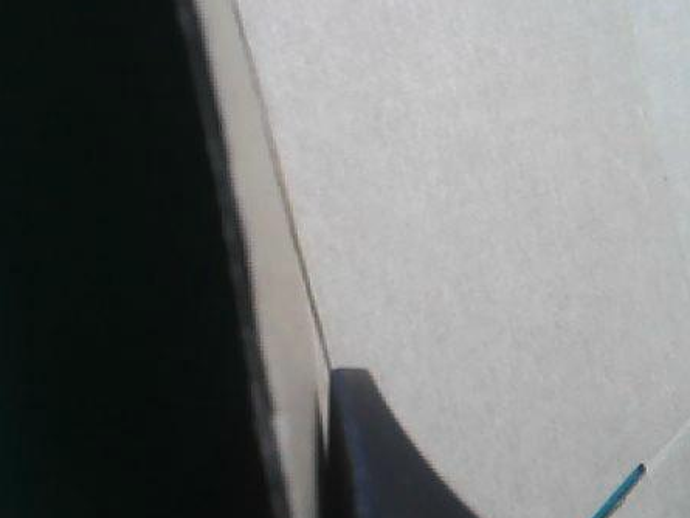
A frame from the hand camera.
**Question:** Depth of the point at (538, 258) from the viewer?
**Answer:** Its depth is about 0.222 m.

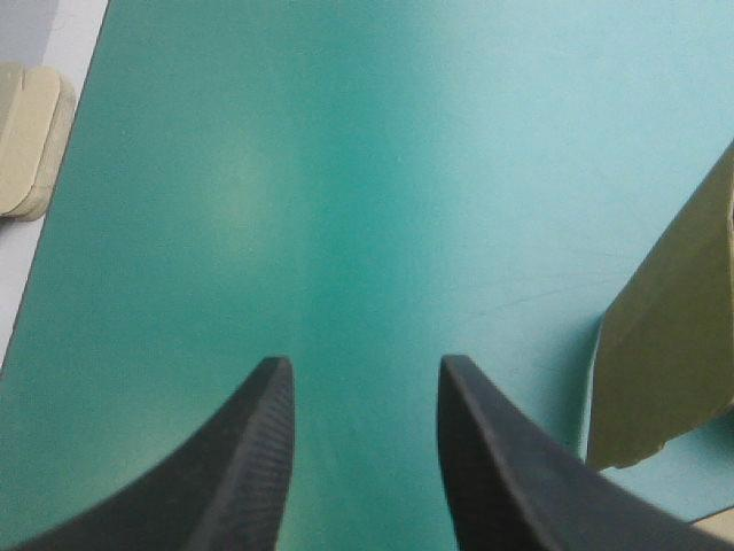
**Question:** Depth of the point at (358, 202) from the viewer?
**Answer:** Its depth is about 0.415 m.

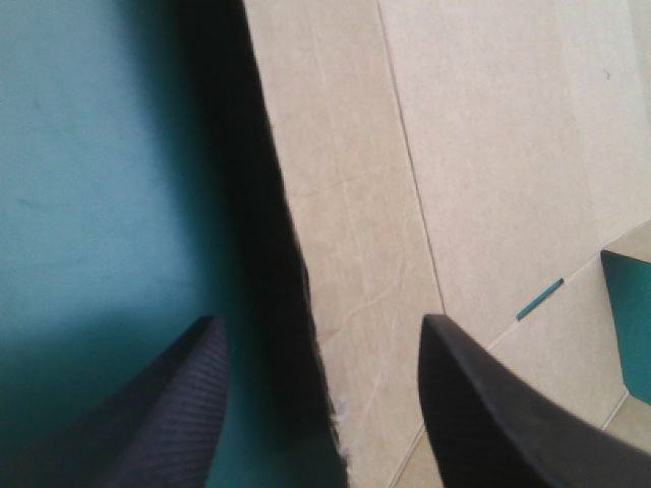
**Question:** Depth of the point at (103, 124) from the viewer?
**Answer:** Its depth is about 0.144 m.

